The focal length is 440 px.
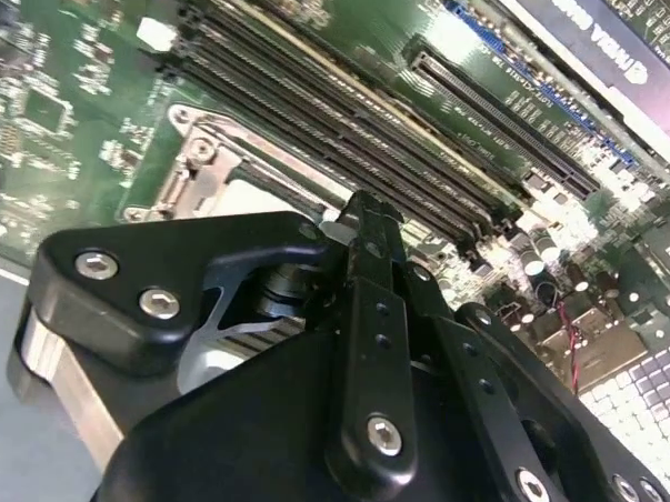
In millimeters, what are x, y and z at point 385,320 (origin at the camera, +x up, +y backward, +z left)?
(-14, -89, -10)

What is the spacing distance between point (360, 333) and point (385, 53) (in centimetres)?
10.8

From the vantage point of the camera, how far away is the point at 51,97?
165 millimetres

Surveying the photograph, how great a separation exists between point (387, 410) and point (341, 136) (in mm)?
120

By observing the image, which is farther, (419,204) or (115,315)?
(419,204)

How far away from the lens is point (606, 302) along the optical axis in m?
0.206

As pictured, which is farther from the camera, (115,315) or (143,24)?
(143,24)

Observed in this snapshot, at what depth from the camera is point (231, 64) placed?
15.1 cm

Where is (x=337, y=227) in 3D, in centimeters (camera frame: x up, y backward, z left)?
(0.7, -13.2, -0.1)

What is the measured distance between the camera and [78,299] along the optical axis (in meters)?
0.065

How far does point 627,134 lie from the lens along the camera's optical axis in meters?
0.094

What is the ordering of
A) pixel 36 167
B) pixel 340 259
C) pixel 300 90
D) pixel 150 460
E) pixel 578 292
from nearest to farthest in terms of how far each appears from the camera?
1. pixel 150 460
2. pixel 340 259
3. pixel 300 90
4. pixel 36 167
5. pixel 578 292

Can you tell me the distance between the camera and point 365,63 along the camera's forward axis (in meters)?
0.152

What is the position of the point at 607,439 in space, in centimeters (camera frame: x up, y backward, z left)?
(-3.8, -8.7, -5.4)

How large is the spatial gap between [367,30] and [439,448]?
0.422 feet

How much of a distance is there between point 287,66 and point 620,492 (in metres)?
0.145

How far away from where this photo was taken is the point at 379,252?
12.0 centimetres

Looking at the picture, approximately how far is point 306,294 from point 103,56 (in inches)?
4.65

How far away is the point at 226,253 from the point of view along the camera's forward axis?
0.089m

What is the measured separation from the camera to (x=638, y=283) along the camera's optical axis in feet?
0.641

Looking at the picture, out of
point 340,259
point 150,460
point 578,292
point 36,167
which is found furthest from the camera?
point 578,292

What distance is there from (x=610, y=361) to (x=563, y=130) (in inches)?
4.29

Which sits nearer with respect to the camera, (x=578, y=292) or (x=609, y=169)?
(x=609, y=169)
